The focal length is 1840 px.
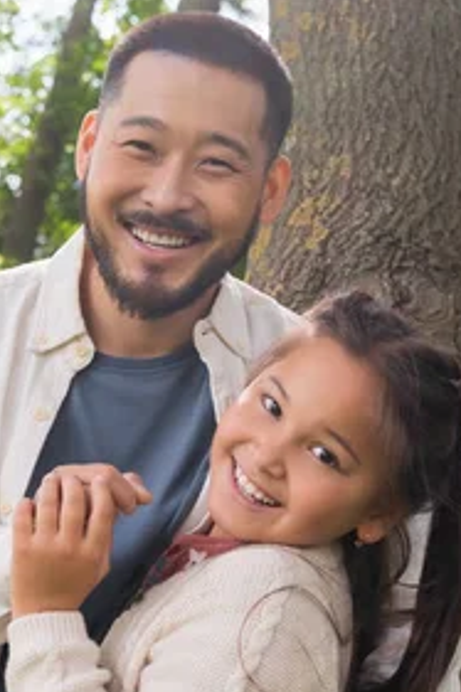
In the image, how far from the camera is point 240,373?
9.56ft

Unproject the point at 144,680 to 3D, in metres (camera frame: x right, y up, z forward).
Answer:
(-0.11, -0.43, 2.37)

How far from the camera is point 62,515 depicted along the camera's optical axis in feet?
7.71

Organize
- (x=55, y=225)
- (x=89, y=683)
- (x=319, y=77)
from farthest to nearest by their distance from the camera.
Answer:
(x=55, y=225), (x=319, y=77), (x=89, y=683)

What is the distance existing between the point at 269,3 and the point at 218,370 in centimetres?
198

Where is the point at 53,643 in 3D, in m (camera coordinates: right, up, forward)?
(-0.23, -0.38, 2.34)

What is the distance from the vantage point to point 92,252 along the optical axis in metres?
2.93

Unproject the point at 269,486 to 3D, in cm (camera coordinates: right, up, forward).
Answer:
(5, -19, 249)

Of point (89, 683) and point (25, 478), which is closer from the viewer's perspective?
point (89, 683)

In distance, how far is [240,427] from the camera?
2.55 m

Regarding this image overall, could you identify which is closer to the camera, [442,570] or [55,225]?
[442,570]

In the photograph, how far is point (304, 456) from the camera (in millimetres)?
2495

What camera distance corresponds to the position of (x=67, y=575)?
93.1 inches

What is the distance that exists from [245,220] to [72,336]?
0.33 m

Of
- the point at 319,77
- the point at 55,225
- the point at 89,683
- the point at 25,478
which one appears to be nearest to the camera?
the point at 89,683

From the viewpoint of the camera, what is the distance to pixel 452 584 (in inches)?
108

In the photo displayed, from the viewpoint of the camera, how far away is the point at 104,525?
92.7 inches

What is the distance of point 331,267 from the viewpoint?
4.12m

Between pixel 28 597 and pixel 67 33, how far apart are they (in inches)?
437

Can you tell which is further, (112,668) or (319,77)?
(319,77)

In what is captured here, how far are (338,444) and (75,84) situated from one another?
10.1 m

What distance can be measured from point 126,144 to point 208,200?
15cm

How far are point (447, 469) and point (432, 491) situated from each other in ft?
0.17
